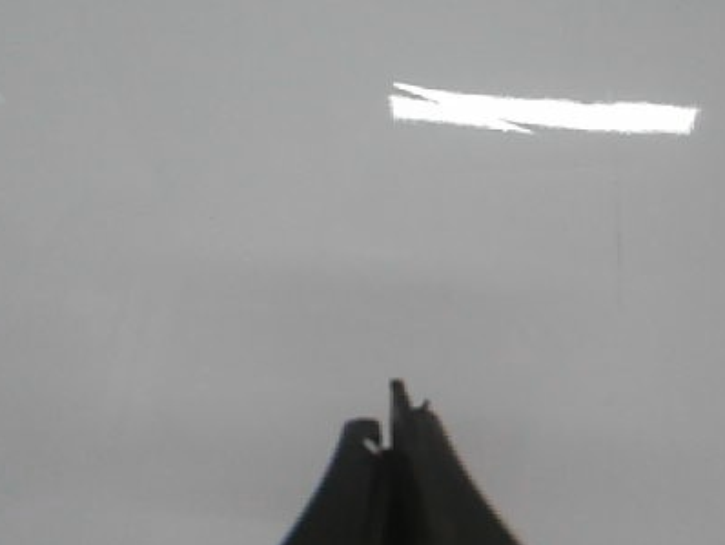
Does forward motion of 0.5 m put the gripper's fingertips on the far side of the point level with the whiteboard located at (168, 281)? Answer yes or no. yes
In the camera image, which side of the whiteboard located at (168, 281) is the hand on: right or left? right
